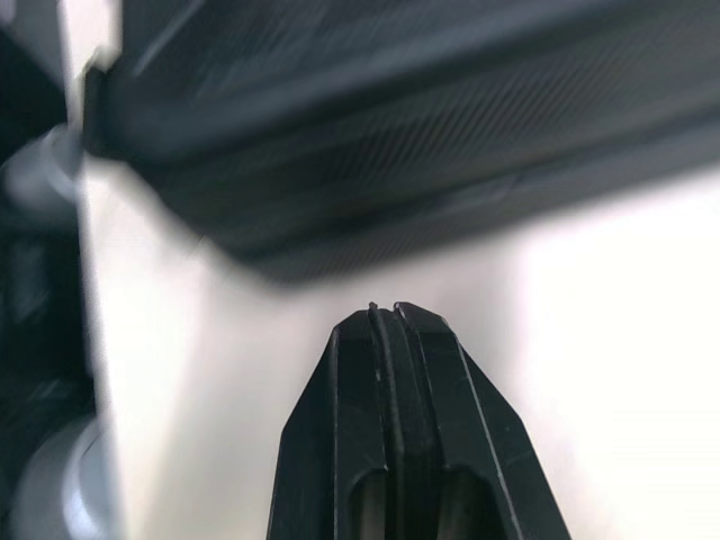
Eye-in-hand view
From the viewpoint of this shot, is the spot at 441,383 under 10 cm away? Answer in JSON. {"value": true}
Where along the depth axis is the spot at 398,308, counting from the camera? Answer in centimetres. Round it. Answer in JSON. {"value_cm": 8}
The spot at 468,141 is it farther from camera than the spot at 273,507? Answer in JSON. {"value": true}
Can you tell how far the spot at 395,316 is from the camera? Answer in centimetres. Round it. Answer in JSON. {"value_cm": 7}
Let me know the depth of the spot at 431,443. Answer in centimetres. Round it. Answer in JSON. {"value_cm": 5}
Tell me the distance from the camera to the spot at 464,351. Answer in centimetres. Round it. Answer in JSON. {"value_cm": 6}
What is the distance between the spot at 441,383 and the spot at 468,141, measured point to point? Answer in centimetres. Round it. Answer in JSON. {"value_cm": 4}
